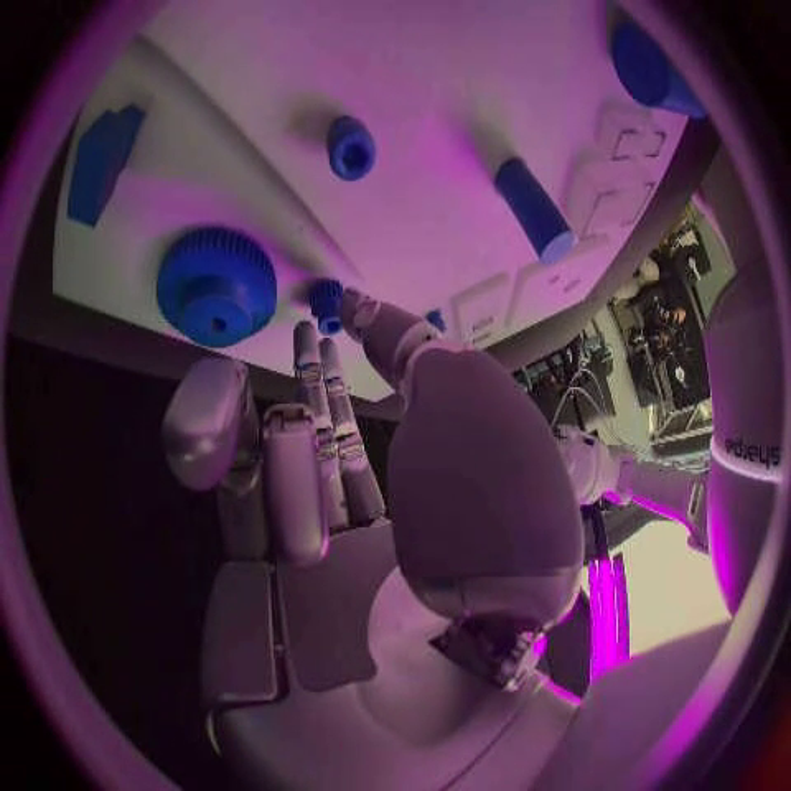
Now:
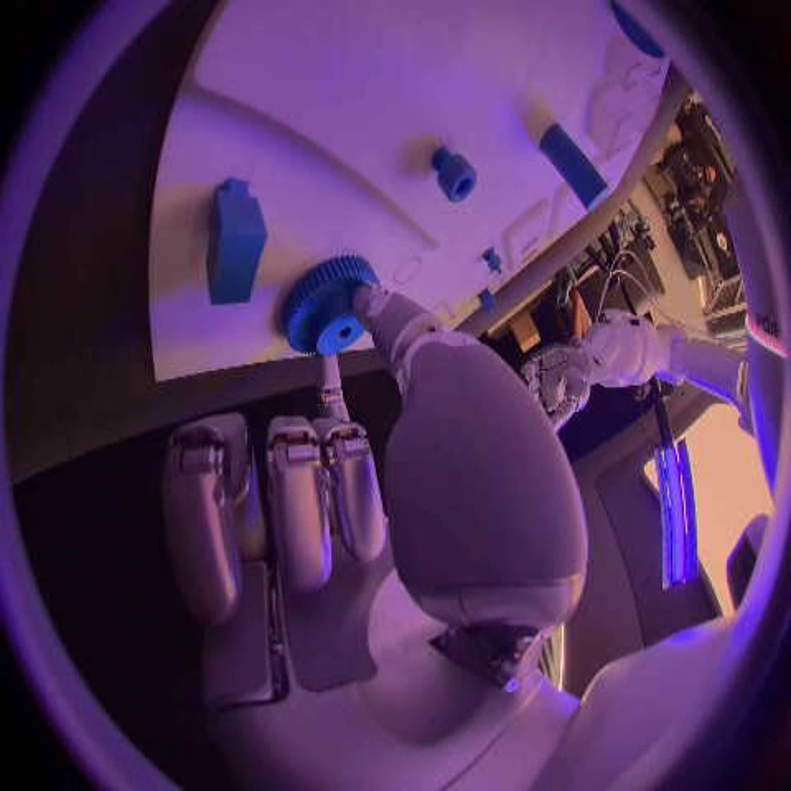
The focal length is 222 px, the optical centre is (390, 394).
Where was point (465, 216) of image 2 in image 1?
[397, 247]
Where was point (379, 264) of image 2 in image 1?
[283, 266]
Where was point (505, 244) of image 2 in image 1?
[454, 313]
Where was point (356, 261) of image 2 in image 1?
[250, 244]
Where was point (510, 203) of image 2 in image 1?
[459, 257]
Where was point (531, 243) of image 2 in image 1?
[485, 322]
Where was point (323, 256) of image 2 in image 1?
[211, 224]
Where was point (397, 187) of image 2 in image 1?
[286, 154]
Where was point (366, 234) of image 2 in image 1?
[263, 217]
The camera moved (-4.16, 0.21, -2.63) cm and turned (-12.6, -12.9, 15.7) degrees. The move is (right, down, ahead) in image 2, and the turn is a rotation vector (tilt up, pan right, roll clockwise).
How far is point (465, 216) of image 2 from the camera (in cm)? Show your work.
Match in image 1: (397, 247)
Lens distortion: too large to triangulate
Estimated depth ≈ 11.9 cm
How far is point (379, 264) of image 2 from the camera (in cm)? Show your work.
Match in image 1: (283, 266)
Lens distortion: too large to triangulate
Estimated depth ≈ 12.4 cm
